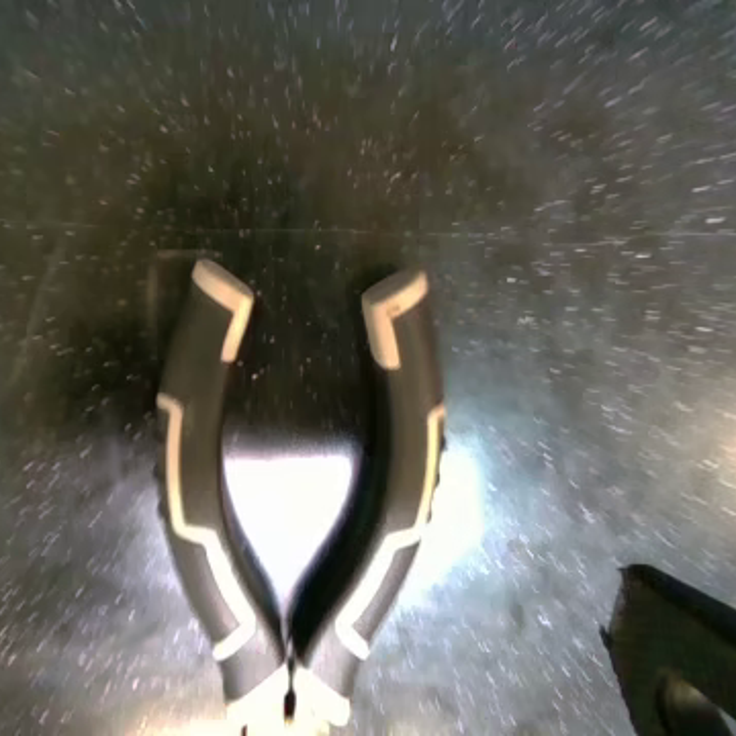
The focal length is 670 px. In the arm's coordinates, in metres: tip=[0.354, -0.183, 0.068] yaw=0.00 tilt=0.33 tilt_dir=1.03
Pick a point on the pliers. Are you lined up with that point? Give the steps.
Pliers: at (291, 661)
Where the gripper would land: (249, 488)
Offset right in the picture ~ 0.009 m
Offset up in the picture ~ -0.038 m
Picture right, in the arm's axes = (cos(yaw), sin(yaw)) = (cos(0.00), sin(0.00)) = (1.000, 0.000)
Picture up, in the arm's axes = (-sin(yaw), cos(yaw)) = (0.000, 1.000)
Move = offset right * picture right + offset up * picture up = 0.009 * (1.000, 0.000) + (-0.038) * (0.000, 1.000) = (0.009, -0.038) m
New position = tip + move = (0.354, -0.183) + (0.009, -0.038) = (0.363, -0.221) m
Length of the move = sqrt(0.009**2 + (-0.038)**2) = 0.039 m
Lined up (within 0.02 m)? 0.039 >= 0.02, so no
